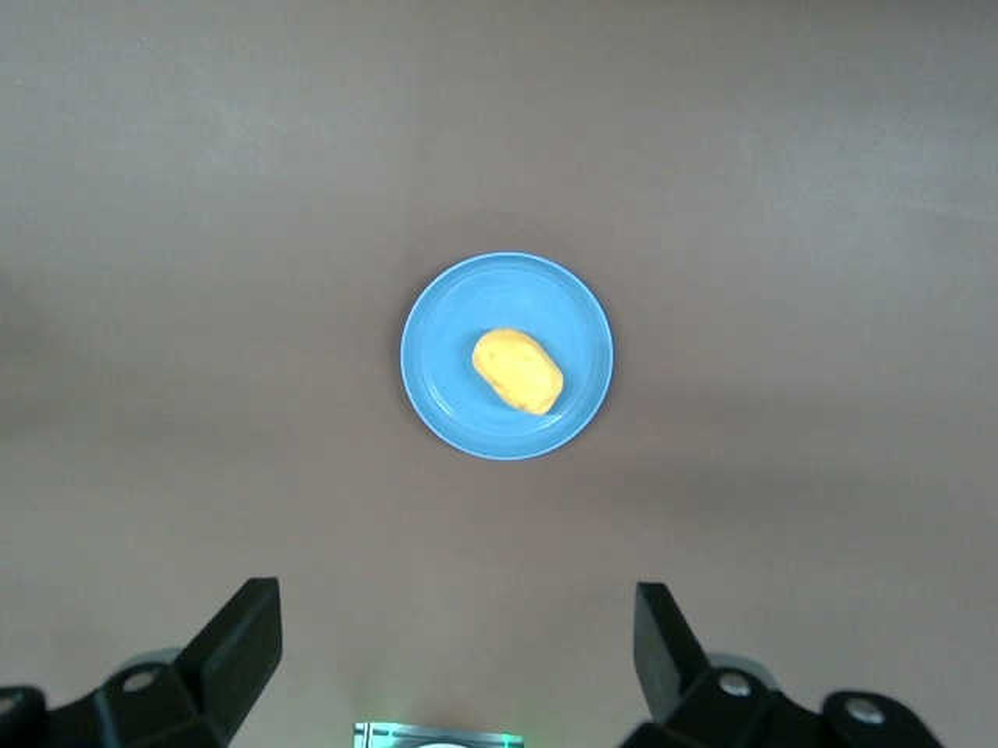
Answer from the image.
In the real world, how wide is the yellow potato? 2.2in.
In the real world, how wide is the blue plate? 7.7in.
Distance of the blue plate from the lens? 22.2in.
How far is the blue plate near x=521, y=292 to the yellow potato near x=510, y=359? 2.7in.
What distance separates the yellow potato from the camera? 21.2in.
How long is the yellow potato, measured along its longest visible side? 3.4in.
